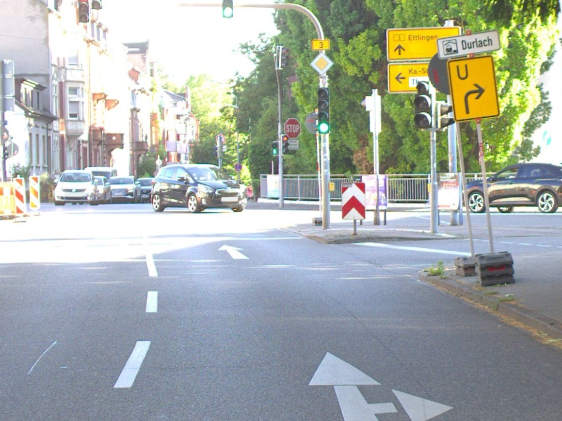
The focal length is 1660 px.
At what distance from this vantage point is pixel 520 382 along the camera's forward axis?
1086 cm

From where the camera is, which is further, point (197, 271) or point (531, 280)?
point (197, 271)

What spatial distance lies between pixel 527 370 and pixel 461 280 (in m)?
7.79

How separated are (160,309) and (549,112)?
5397cm

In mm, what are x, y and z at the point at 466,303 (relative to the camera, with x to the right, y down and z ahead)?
(1838, 913, 16396)

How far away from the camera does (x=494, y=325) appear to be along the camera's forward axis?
14338 mm

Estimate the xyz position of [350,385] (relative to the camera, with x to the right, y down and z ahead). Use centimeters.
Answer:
(45, 113, 1081)

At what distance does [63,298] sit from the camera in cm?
1708

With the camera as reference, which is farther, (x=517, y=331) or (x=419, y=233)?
(x=419, y=233)

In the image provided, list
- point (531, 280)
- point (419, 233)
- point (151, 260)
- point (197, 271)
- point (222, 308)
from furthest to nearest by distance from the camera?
point (419, 233) > point (151, 260) > point (197, 271) > point (531, 280) > point (222, 308)

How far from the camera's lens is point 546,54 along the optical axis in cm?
6380

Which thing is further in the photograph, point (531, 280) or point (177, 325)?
point (531, 280)

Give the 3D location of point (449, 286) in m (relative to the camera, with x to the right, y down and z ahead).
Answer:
(1.91, 0.85, 18.77)

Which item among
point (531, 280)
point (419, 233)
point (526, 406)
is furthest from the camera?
point (419, 233)

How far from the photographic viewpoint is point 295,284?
19.2 meters

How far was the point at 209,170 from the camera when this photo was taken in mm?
54394

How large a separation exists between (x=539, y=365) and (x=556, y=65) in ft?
200

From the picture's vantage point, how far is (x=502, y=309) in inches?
622

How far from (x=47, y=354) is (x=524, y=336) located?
3884 mm

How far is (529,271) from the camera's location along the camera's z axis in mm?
19040

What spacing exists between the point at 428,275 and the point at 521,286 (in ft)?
9.67

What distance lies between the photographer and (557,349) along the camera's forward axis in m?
12.6

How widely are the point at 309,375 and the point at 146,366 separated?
1271mm
